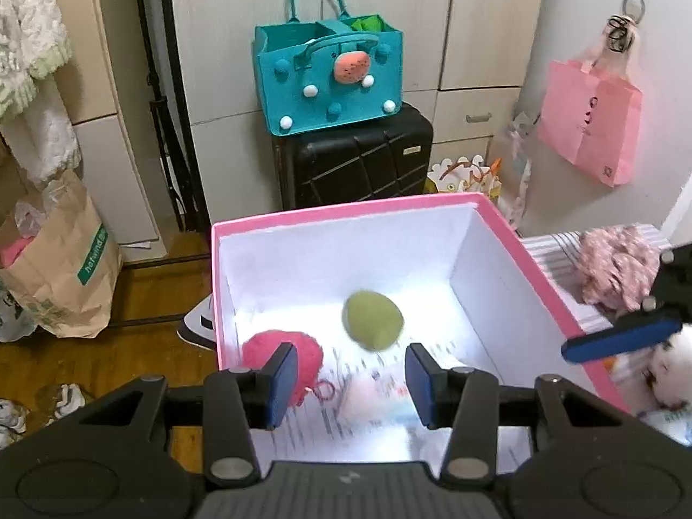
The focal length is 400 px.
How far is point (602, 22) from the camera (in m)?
0.780
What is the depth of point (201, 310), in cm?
41.6
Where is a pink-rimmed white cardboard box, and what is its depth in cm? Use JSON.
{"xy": [470, 291], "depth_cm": 33.2}
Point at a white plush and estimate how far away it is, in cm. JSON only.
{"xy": [682, 374], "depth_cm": 24.5}
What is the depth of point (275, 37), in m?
0.738
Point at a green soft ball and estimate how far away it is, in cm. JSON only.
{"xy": [370, 315], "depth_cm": 30.7}
